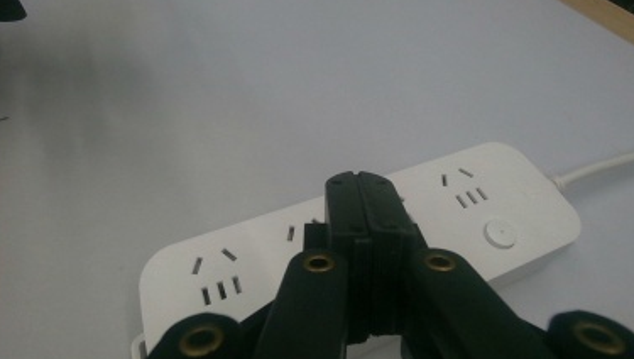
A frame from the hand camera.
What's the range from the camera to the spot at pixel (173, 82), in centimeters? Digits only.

27.1

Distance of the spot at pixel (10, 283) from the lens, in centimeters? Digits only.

17.7

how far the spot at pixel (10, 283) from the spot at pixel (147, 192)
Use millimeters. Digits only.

76

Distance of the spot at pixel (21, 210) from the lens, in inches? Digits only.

7.9

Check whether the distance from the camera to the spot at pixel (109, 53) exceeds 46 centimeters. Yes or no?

no

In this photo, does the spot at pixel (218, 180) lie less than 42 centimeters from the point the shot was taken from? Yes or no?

yes

